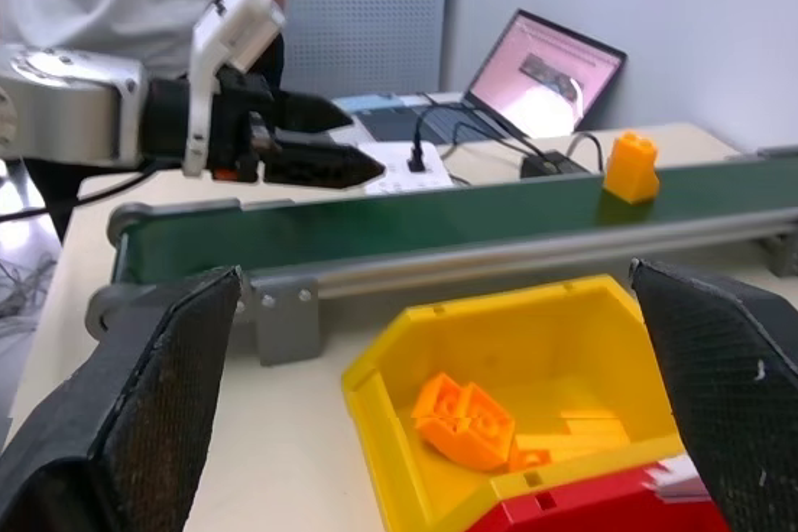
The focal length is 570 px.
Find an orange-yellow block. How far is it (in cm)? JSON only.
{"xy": [633, 179], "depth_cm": 44.7}
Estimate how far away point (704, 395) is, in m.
0.081
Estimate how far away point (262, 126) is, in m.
0.313
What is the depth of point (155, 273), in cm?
34.9
